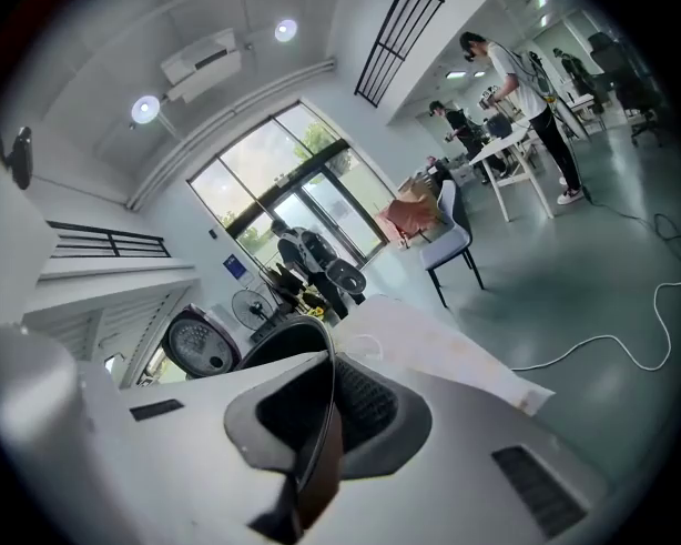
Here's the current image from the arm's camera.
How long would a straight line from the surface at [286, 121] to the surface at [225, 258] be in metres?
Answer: 3.64
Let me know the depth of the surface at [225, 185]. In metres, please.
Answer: 3.01
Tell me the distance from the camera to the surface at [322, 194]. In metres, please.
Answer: 3.54
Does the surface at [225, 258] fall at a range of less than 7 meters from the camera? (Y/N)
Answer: Y
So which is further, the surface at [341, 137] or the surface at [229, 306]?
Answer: surface at [341, 137]
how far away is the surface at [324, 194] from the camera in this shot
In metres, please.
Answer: 3.55
